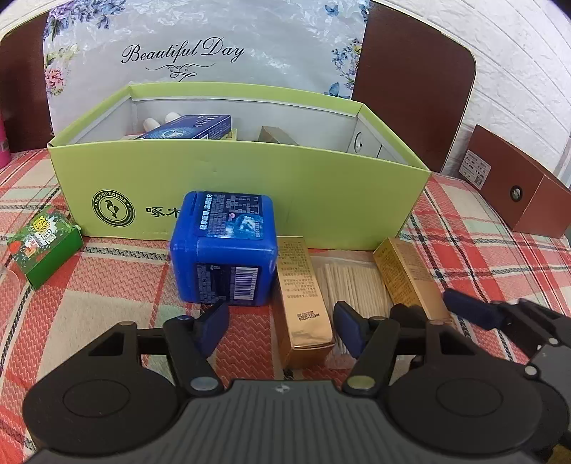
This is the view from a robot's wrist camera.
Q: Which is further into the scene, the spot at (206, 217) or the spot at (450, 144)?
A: The spot at (450, 144)
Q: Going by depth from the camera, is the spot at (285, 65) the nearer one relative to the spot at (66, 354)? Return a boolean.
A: False
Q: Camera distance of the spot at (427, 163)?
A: 402 millimeters
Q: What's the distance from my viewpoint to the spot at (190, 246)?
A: 130 millimeters
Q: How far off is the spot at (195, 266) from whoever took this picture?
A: 136 millimeters
